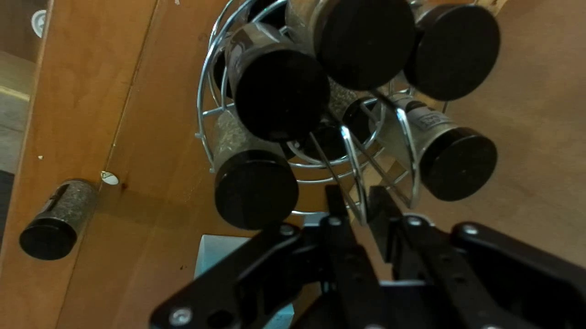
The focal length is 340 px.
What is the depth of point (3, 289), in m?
0.434
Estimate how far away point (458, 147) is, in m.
0.175
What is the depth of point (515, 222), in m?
0.264
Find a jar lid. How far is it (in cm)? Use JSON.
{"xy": [257, 188], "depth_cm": 16.7}
